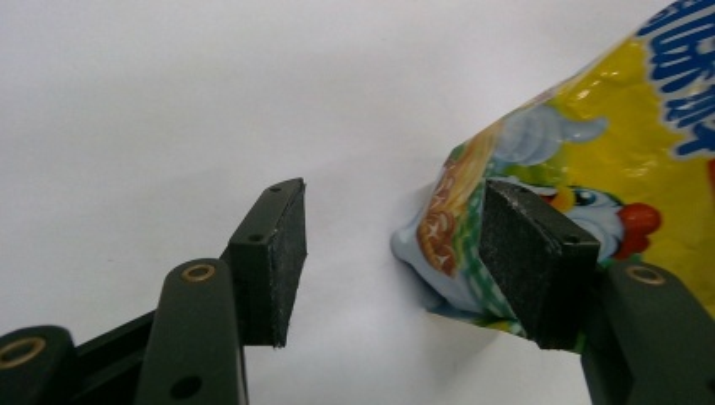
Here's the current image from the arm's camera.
1. Distance of pixel 68,188 from camera < 2 inches? (yes/no)
No.
2. What's the z-distance of pixel 365,169 from the camera? A rough figure will do.
Around 7 inches.
3. From the camera, how far is pixel 575,383? A rough figure will do.
Around 7 inches.
4. Tell which is farther away: pixel 393,213 or pixel 324,307.
Pixel 393,213.
5. Length of the straight line joining pixel 68,188 and pixel 393,213? A rough figure will do.
Around 5 inches.
6. From the camera, how far is pixel 545,16? A rough figure will do.
Around 13 inches.
7. what depth is pixel 714,142 at
A rough figure will do.
Around 4 inches.
